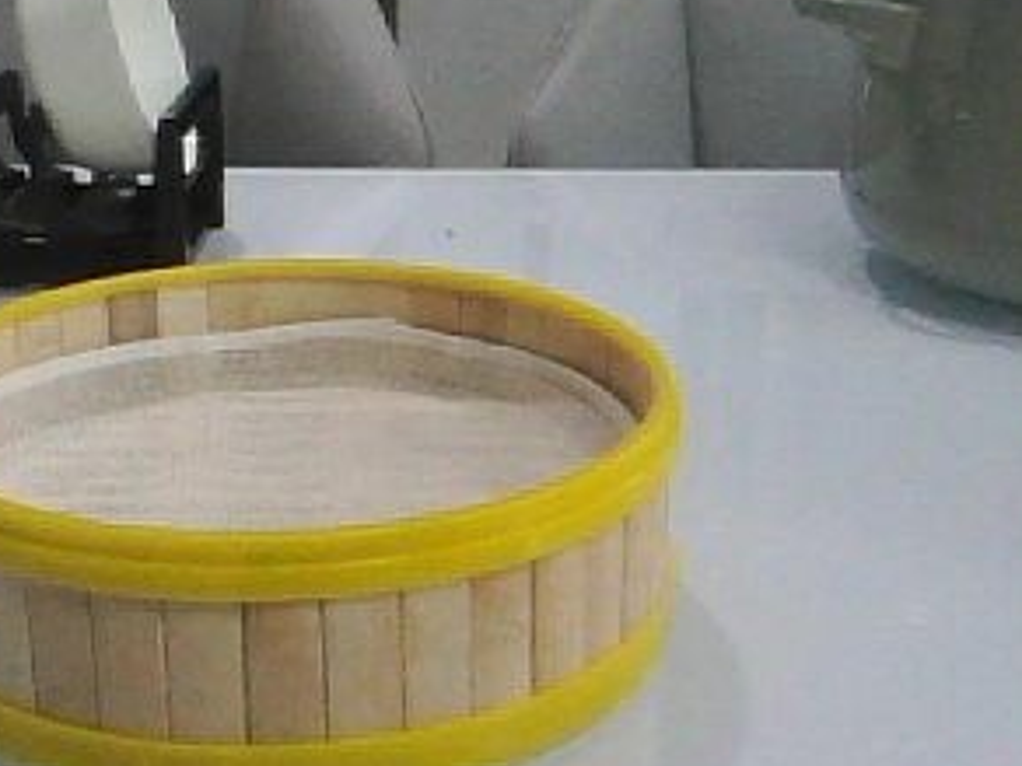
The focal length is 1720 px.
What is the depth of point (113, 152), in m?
0.75
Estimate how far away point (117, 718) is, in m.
0.40
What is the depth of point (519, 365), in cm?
55.2
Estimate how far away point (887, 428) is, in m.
0.62
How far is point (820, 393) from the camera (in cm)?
64.9
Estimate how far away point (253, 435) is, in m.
0.54
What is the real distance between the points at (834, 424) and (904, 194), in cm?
14.5
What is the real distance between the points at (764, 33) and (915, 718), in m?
0.74
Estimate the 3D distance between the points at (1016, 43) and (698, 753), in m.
0.37
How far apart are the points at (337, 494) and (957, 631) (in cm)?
17.9
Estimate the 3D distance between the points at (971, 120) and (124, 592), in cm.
44.9
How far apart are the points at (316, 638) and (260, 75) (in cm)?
72.6
